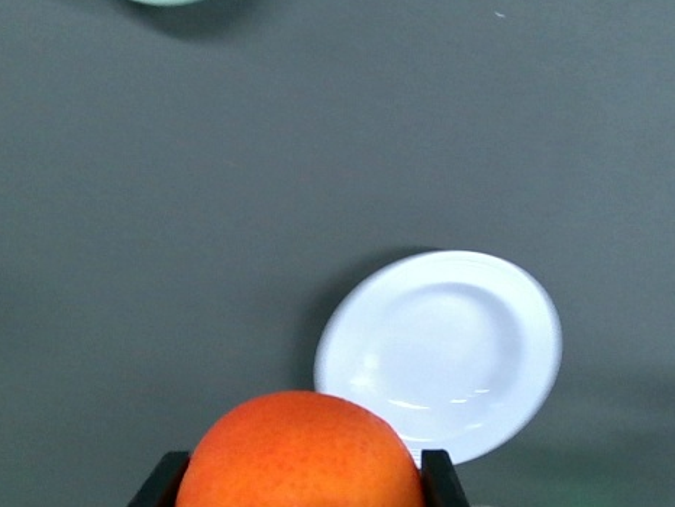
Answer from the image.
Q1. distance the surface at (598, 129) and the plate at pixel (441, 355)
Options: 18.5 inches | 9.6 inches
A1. 9.6 inches

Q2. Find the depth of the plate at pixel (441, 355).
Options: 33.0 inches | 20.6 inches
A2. 20.6 inches

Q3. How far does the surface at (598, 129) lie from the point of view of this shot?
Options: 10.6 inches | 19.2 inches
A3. 19.2 inches

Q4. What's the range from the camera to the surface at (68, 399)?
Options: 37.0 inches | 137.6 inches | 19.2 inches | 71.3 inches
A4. 19.2 inches

